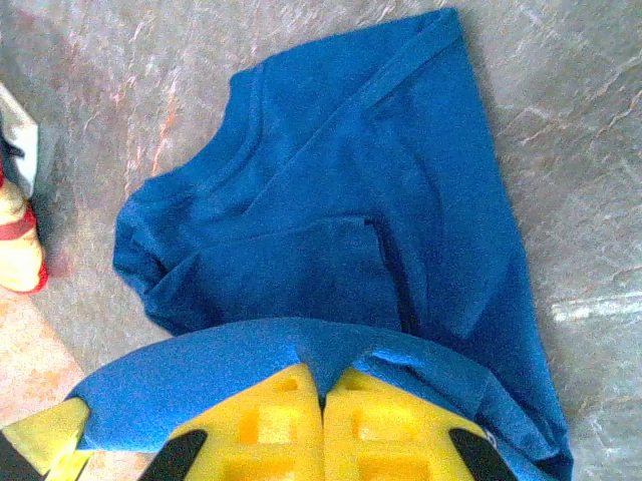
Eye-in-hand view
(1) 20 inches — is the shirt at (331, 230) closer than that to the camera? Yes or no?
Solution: Yes.
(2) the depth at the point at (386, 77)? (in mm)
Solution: About 156 millimeters.
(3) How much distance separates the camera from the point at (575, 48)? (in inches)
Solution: About 5.0 inches.
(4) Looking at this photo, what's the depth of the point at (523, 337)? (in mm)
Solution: About 173 millimeters.
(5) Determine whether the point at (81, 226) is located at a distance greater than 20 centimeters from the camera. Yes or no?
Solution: Yes.
